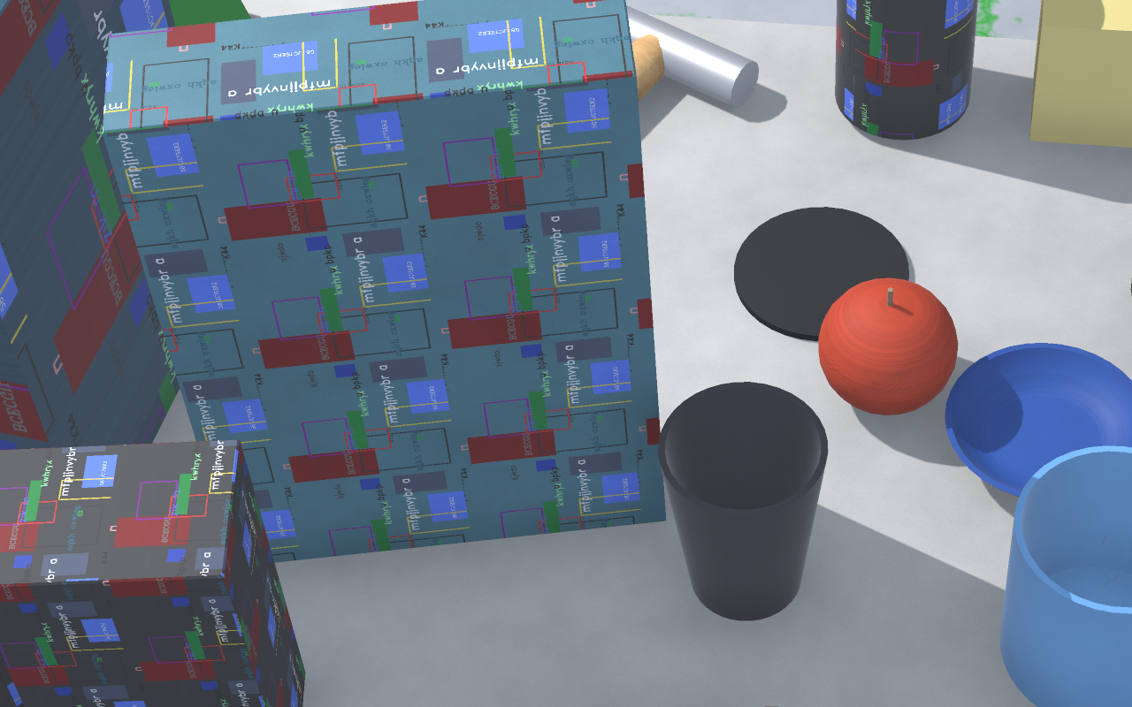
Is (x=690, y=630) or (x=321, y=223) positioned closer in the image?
(x=321, y=223)

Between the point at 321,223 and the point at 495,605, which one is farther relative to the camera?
the point at 495,605

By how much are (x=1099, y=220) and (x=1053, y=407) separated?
0.13 m

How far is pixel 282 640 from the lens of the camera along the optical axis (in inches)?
39.79

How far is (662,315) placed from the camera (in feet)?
3.89

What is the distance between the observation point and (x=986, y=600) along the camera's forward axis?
1.06 metres

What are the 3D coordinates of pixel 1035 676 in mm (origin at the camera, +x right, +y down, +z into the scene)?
(199, 137, 1013)

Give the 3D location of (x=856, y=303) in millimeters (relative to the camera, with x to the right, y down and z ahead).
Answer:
(134, -23, 1107)

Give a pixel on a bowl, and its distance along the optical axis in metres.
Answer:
(1036, 410), 1.126 metres

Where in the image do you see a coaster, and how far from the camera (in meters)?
(812, 266), 1.195 meters

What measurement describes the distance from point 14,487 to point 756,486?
0.33 m

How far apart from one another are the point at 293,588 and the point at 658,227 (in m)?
0.28

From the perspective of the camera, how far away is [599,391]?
103.0 centimetres

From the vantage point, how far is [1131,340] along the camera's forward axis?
3.789 ft

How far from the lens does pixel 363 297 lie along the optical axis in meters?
0.97

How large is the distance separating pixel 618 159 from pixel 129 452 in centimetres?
22.2

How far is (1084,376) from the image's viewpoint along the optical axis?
44.45 inches

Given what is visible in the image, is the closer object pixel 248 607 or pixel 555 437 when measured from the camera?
pixel 248 607

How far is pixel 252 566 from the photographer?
951 mm
